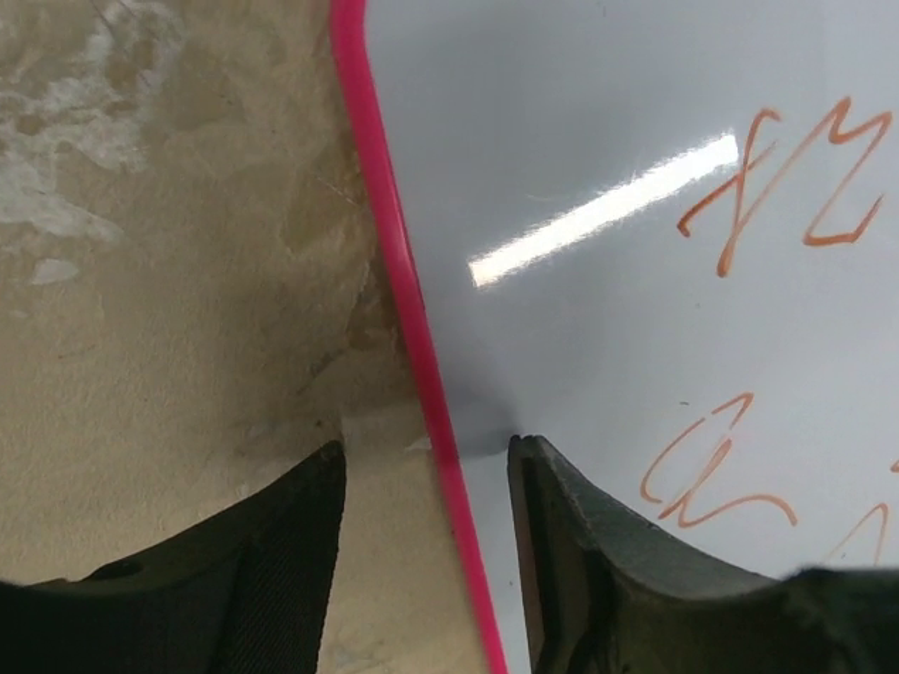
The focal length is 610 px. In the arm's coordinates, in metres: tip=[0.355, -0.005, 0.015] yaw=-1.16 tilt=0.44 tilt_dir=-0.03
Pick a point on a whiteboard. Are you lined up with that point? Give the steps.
Whiteboard: pixel (717, 197)
Where the gripper would land: (434, 437)
Error right in the picture ≈ 0.065 m
Error up in the picture ≈ 0.057 m
Picture right, in the arm's axes = (cos(yaw), sin(yaw)) = (cos(-1.16), sin(-1.16)) = (0.399, -0.917)
Picture up, in the arm's axes = (-sin(yaw), cos(yaw)) = (0.917, 0.399)
Move = error right · picture right + error up · picture up = 0.065 · (0.399, -0.917) + 0.057 · (0.917, 0.399) = (0.078, -0.037) m
Target = tip + move = (0.355, -0.005) + (0.078, -0.037) = (0.433, -0.042) m
Distance to move = √(0.078² + (-0.037)²) = 0.086 m
Lined up (within 0.02 m)? 0.086 ≥ 0.02, so no
